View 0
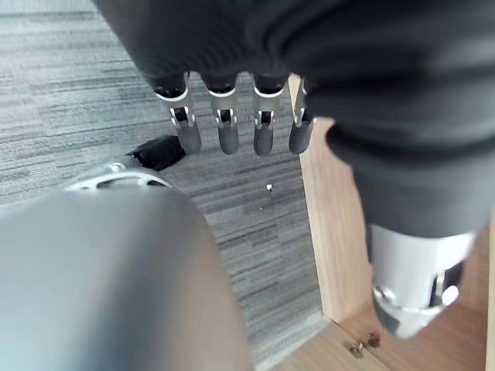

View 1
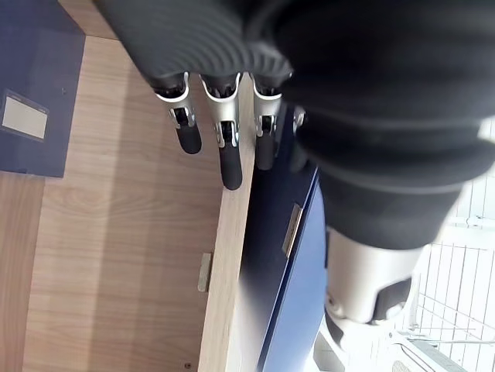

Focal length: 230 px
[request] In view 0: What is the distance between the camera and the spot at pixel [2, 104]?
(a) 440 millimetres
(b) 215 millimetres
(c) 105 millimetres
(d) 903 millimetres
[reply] (a)
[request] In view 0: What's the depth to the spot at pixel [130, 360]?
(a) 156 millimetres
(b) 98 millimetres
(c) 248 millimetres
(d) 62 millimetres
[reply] (d)
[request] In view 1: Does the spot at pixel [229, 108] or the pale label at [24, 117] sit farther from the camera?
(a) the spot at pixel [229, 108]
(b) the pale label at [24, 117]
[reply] (b)
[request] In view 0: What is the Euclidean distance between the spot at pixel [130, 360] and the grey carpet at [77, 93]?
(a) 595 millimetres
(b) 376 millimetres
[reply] (a)
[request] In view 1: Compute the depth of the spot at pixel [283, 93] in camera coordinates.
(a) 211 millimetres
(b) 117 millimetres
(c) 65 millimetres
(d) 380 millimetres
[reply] (c)
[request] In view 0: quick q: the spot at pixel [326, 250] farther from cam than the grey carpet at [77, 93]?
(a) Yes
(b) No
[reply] (a)
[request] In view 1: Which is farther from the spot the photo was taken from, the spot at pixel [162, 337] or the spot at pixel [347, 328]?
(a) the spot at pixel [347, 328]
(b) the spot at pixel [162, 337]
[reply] (b)
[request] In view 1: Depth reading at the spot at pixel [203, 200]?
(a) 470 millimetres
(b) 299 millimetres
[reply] (a)
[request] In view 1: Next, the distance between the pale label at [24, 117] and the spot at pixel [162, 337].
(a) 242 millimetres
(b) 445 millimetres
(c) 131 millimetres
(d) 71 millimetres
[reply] (b)
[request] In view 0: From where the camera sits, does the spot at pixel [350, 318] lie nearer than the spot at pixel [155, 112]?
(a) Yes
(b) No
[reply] (b)
